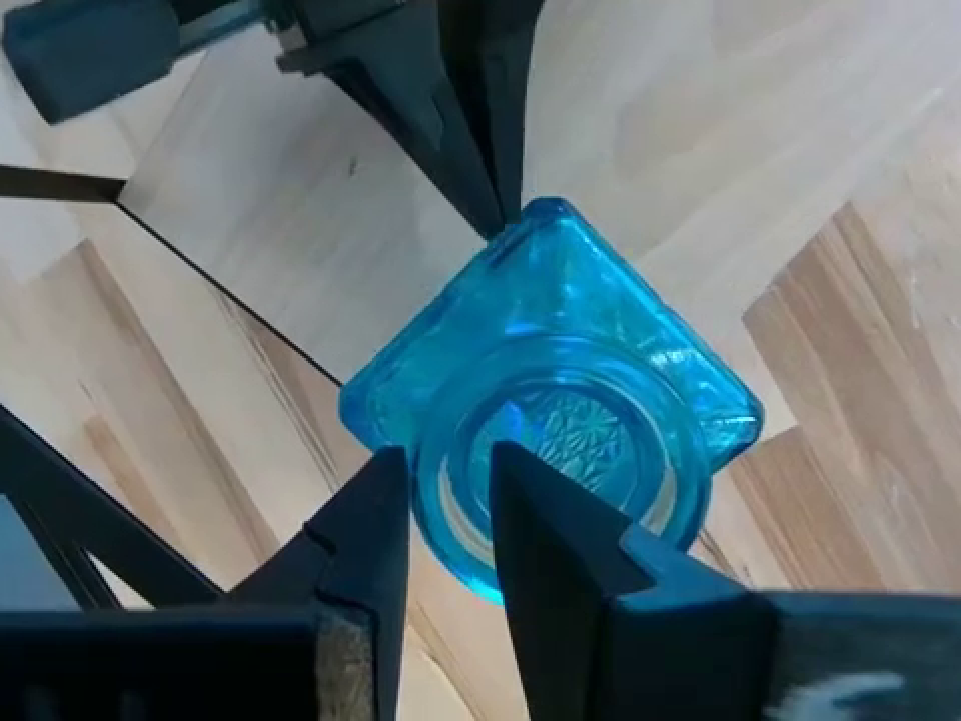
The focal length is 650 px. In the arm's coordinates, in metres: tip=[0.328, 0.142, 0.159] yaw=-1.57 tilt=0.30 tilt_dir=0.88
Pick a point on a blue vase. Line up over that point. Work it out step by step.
Blue vase: pixel (561, 397)
Going straight down, the gripper lands at: (508, 339)
Offset right in the image ≈ 0.018 m
Offset up in the image ≈ 0.008 m (as if seen from straight overhead; perspective puts the point's pixel below the landing spot)
Image right, in the arm's axes = (cos(yaw), sin(yaw)) = (cos(-1.57), sin(-1.57)) = (0.001, -1.000)
Image up, in the arm's axes = (-sin(yaw), cos(yaw)) = (1.000, 0.001)
Move = offset right · image right + offset up · image up = 0.018 · (0.001, -1.000) + 0.008 · (1.000, 0.001) = (0.008, -0.018) m
Goal = tip + move = (0.328, 0.142) + (0.008, -0.018) = (0.336, 0.124) m
Distance to move = √(0.008² + (-0.018)²) = 0.01970 m
Lined up to begin with (within 0.02 m)? 0.01970 < 0.02, so yes
